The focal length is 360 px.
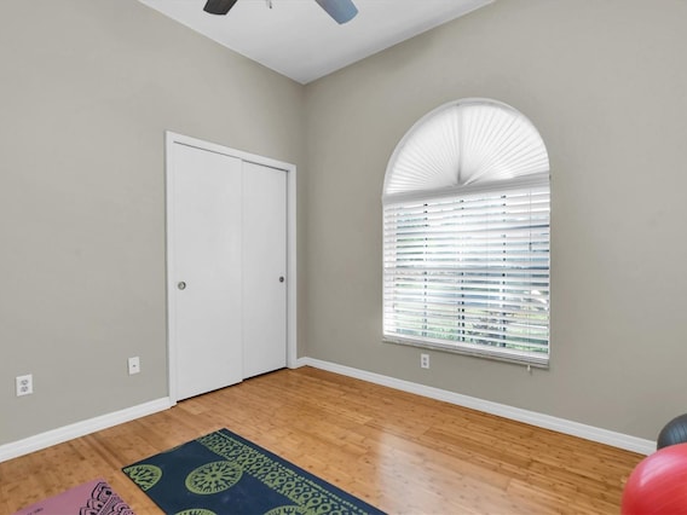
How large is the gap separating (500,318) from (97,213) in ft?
10.2

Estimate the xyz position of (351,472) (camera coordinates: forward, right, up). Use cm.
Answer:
(208, 4, -123)

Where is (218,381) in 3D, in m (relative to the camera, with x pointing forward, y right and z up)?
(3.38, -1.17, -1.16)

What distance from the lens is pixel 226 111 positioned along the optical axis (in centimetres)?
345

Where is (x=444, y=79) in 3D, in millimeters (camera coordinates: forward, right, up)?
(3107, 869, 1537)

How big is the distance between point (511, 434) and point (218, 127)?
11.4 ft

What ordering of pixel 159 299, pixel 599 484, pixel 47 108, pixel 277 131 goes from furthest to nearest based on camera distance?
1. pixel 277 131
2. pixel 159 299
3. pixel 47 108
4. pixel 599 484

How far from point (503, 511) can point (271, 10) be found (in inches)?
145

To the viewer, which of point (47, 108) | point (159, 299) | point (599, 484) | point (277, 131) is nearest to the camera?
point (599, 484)

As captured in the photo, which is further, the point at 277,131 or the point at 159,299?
the point at 277,131

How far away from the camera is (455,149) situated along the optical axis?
3068 millimetres

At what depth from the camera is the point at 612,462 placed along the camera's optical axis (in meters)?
2.16

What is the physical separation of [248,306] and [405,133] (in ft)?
7.51

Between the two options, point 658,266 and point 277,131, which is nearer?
point 658,266

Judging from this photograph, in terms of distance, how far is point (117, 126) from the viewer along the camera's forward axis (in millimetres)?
2739

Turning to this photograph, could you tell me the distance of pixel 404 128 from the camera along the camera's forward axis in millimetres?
3369

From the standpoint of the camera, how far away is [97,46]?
263cm

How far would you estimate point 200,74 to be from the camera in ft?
10.6

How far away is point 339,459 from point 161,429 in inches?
53.2

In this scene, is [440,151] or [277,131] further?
[277,131]

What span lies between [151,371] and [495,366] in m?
2.74

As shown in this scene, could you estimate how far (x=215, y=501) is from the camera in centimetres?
183

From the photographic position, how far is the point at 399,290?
346 centimetres
